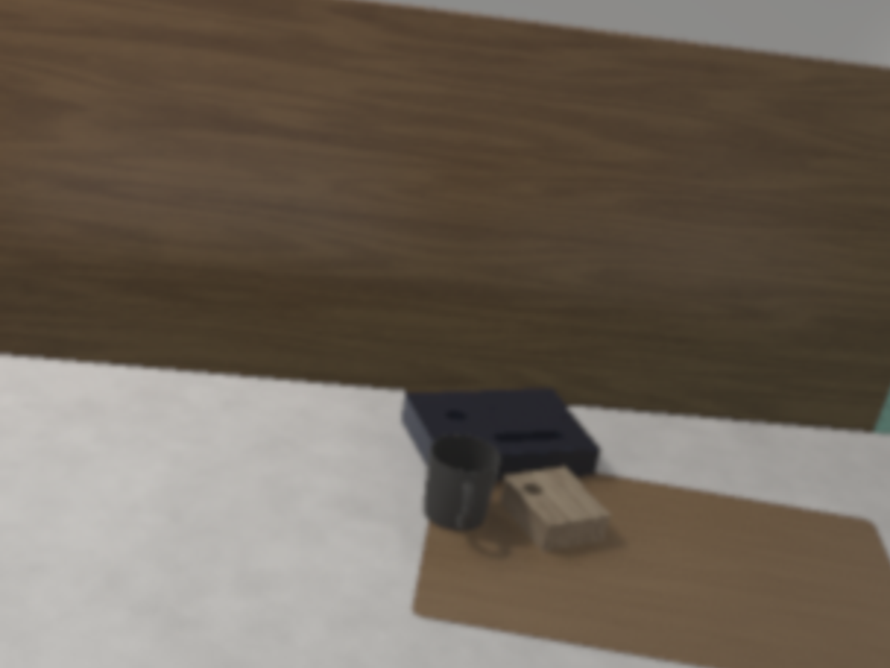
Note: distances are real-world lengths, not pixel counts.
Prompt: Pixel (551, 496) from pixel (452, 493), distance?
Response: 11.8 cm

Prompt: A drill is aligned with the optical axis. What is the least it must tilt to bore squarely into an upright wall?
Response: 25°

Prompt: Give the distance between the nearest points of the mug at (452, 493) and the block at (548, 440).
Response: 1.4 cm

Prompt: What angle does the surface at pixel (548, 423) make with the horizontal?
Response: 3°

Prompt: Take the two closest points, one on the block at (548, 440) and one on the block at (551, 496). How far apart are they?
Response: 2.7 cm

